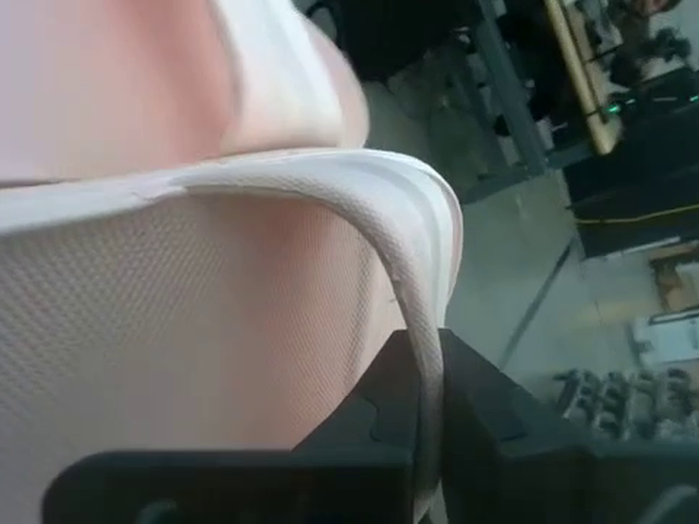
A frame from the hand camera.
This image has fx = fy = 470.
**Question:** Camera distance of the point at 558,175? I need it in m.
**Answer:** ~4.282 m

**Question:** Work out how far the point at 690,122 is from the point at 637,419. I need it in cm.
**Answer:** ~252.8 cm

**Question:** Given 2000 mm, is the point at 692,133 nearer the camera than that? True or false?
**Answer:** false

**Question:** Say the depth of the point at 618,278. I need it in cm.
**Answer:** ~496.2 cm

